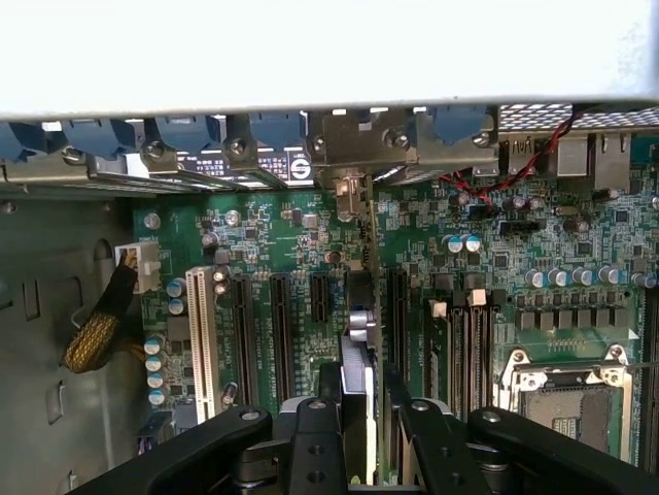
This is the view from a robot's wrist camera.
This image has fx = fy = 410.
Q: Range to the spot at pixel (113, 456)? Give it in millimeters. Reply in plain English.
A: Looking through the camera, the spot at pixel (113, 456) is about 194 mm away.
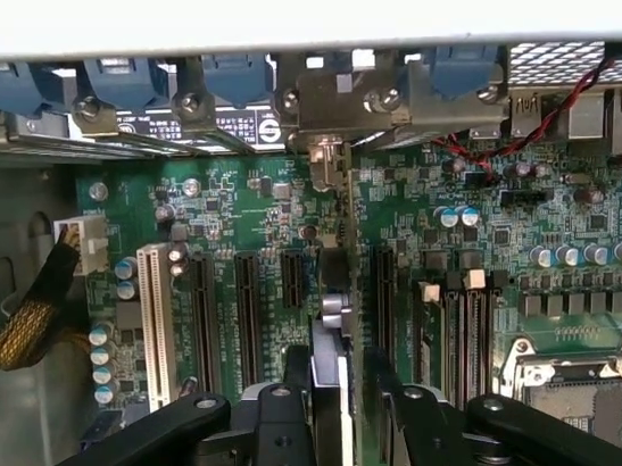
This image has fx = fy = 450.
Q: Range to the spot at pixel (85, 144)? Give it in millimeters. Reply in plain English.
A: Looking through the camera, the spot at pixel (85, 144) is about 119 mm away.
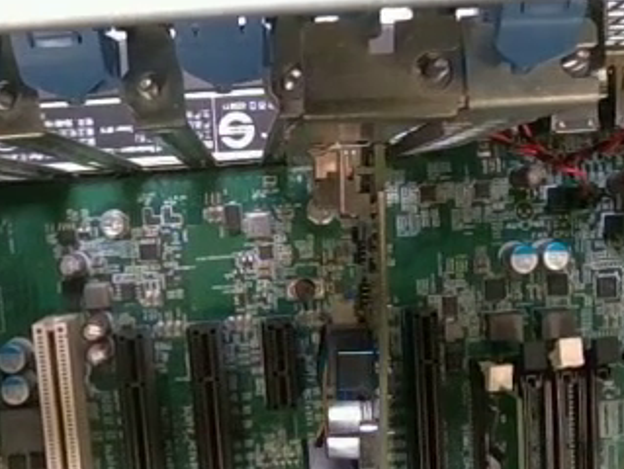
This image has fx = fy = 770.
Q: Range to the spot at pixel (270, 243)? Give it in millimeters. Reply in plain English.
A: Looking through the camera, the spot at pixel (270, 243) is about 220 mm away.
